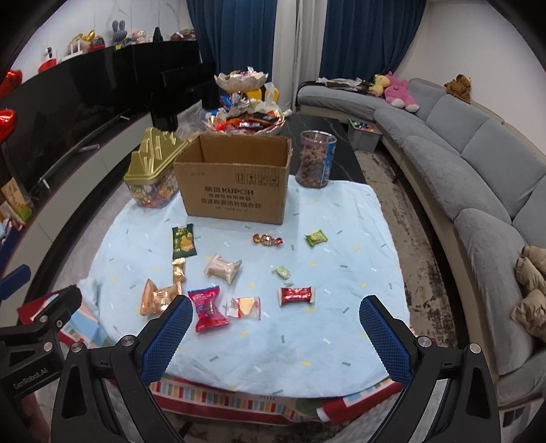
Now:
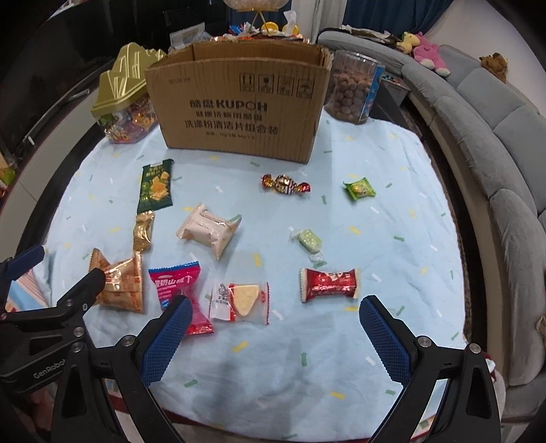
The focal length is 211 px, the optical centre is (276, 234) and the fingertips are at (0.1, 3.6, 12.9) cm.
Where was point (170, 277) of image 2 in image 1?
[202, 294]
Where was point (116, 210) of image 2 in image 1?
[155, 256]
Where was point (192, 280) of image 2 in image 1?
[216, 295]
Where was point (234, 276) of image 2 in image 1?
[239, 294]
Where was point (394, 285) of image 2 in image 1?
[341, 295]
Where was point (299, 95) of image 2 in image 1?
[271, 185]
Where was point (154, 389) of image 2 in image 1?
[186, 367]
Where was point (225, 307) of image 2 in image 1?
[235, 310]
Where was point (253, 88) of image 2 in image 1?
[244, 181]
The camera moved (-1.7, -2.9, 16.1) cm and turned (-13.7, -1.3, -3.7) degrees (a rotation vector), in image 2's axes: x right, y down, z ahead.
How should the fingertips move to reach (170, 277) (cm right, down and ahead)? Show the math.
Same point in image 1: (202, 294)
Lens distortion: too large to triangulate
Estimated depth: about 18.2 cm
Right of the camera: about -10.2 cm
Down from the camera: about 4.1 cm
From the fingertips = (right, down, depth) - fingertips = (-10.2, 4.1, 18.2) - (0.1, 3.6, 12.9) = (-10.3, 0.5, 5.3) cm
Between the fingers? no
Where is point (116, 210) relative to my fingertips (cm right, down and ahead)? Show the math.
Same point in image 1: (155, 256)
Lens distortion: too large to triangulate
Estimated depth: about 24.0 cm
Right of the camera: about -23.1 cm
Down from the camera: about -3.6 cm
From the fingertips = (right, down, depth) - fingertips = (-23.1, -3.6, 24.0) - (0.1, 3.6, 12.9) = (-23.2, -7.2, 11.1) cm
Between the fingers? no
